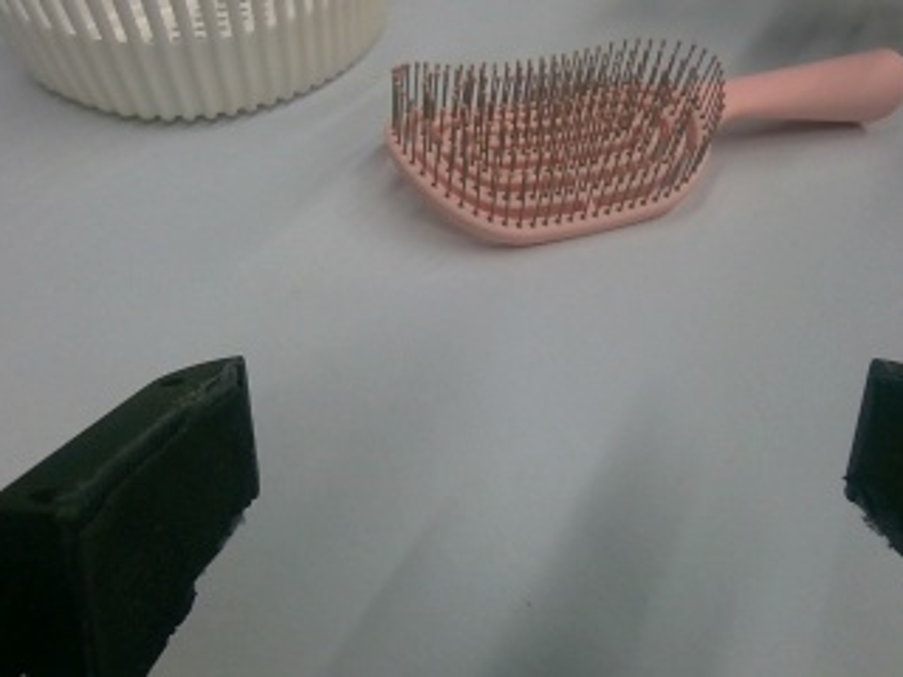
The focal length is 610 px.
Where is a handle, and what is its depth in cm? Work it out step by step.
Position in the image: (847, 88)
Edges: (810, 66), (820, 118)
Size in the image = √((820 - 810)² + (118 - 66)²) = 53 px
Actual size ≈ 2.1 cm
Distance from the camera = focal length · actual size / size in the image = 610 · 2.1 / 53 = 24.2 cm
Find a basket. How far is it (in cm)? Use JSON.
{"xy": [153, 60], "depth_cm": 19.7}
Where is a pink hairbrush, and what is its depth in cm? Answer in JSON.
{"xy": [548, 148], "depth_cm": 21.9}
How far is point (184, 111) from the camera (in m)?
0.214
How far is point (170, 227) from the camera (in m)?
0.191
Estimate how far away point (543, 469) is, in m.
0.156
